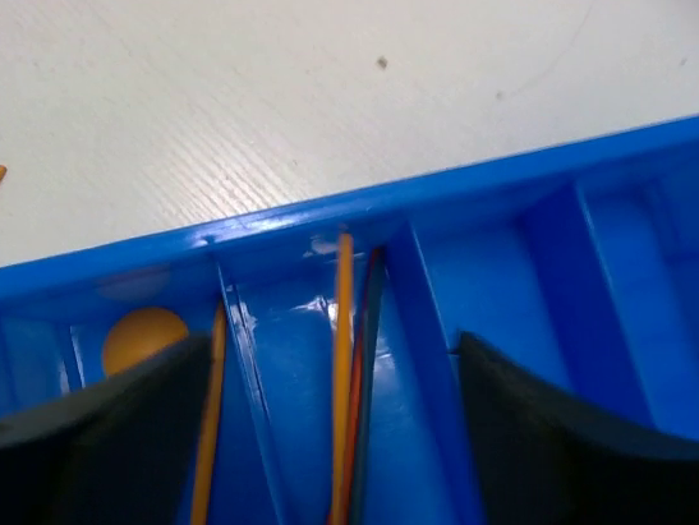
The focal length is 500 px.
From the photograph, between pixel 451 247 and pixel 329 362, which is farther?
pixel 451 247

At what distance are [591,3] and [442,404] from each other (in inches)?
10.90

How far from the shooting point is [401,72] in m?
0.299

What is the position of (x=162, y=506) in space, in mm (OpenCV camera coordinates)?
(-44, 58, 116)

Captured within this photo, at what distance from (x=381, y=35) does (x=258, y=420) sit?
22.9 centimetres

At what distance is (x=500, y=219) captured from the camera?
27.1 centimetres

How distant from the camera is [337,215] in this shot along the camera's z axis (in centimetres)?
18.9

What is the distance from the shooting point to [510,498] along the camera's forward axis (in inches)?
4.10

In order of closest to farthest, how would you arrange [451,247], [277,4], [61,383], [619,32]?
1. [61,383]
2. [451,247]
3. [277,4]
4. [619,32]

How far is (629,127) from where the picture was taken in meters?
0.313

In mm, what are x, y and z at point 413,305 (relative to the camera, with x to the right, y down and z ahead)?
(31, 21, 240)

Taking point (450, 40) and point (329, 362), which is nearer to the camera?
point (329, 362)

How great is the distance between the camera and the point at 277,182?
10.87 inches

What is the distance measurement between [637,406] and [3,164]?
13.13 inches

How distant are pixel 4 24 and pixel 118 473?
283 mm

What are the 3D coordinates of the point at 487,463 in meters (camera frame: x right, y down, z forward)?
(0.035, 0.050, 0.122)

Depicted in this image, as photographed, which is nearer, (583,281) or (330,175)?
(583,281)

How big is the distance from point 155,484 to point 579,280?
8.34 inches

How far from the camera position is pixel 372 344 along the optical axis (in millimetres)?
256

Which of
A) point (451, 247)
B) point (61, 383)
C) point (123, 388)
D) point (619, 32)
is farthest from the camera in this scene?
point (619, 32)

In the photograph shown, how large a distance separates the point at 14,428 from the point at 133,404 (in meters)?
0.026

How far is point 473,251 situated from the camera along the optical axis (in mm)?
278

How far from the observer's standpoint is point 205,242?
18.0 cm
